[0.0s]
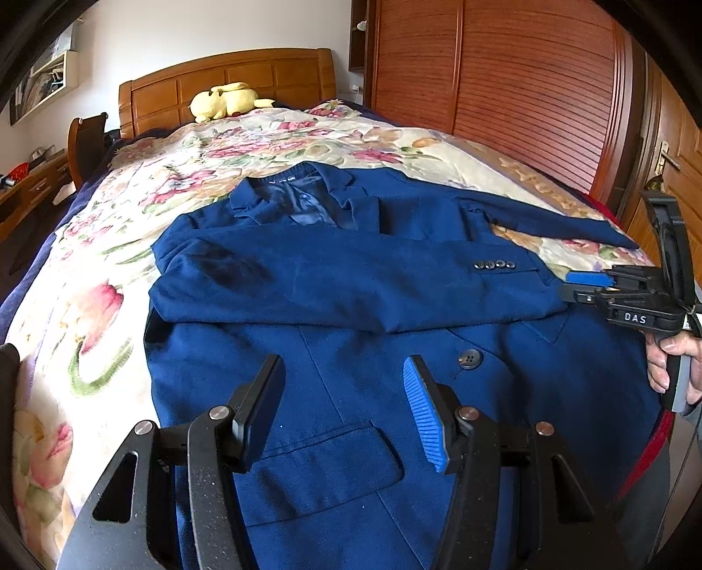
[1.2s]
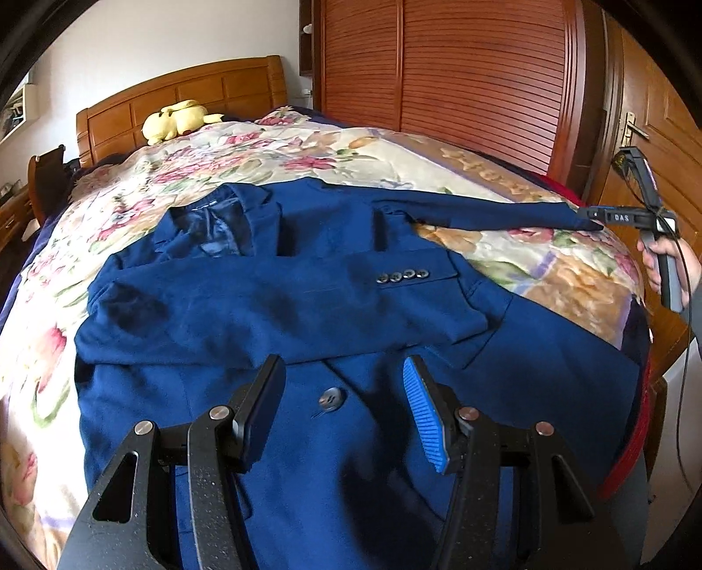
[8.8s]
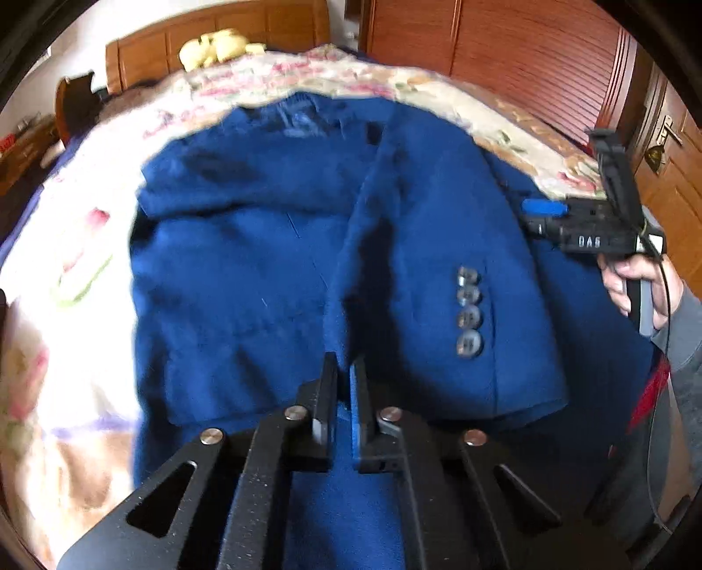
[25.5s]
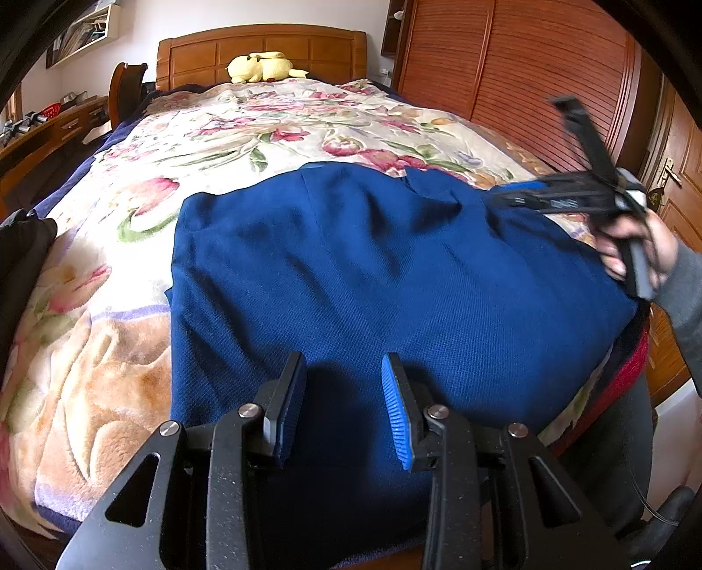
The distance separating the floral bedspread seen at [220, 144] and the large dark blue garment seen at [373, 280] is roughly 47.9 cm.
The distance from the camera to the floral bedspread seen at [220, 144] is 44.3 cm.
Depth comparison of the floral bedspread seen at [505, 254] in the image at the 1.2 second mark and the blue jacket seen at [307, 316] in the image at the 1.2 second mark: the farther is the floral bedspread.
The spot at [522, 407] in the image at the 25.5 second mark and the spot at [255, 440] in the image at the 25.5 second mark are 12.6 cm apart.
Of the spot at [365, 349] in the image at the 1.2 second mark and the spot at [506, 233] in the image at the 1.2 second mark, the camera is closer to the spot at [365, 349] in the image at the 1.2 second mark.
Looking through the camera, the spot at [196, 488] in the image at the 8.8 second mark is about 4.4 cm away.
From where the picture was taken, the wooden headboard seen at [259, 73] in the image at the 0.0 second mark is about 118.5 cm away.
